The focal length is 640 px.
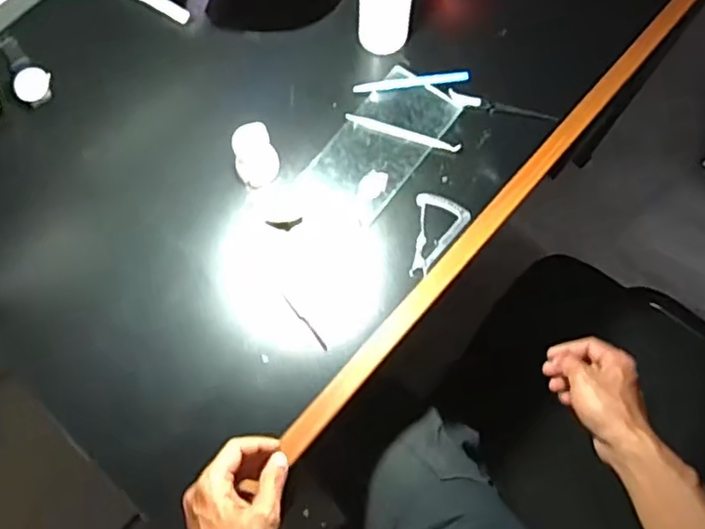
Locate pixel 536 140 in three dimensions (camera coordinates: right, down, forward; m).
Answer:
(0.221, -0.149, 0.770)

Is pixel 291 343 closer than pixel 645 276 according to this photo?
Yes

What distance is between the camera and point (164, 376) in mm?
690

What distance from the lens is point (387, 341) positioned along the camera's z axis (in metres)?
0.695

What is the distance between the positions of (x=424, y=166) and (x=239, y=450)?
15.11 inches

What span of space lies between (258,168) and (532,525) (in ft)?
2.739

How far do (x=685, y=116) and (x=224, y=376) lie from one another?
1364mm

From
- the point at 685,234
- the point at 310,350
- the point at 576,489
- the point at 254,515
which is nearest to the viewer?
the point at 254,515

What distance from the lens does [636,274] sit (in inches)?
71.17

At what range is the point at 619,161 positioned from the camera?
5.679ft

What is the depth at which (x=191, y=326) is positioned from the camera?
0.703 meters

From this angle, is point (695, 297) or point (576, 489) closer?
point (576, 489)

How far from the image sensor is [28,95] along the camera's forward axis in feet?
2.458

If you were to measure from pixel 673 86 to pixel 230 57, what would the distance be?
1211 millimetres

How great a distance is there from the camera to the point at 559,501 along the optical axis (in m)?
1.139

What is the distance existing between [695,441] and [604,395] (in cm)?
58.4

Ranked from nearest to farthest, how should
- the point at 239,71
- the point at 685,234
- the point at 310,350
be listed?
1. the point at 310,350
2. the point at 239,71
3. the point at 685,234

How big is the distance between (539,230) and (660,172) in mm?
494

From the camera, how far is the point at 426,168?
29.63 inches

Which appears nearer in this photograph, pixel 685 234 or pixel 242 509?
pixel 242 509

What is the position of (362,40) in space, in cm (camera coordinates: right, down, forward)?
(1.3, -28.2, 80.5)

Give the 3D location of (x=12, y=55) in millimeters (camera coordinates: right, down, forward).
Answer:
(-420, -258, 787)

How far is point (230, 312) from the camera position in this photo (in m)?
0.705
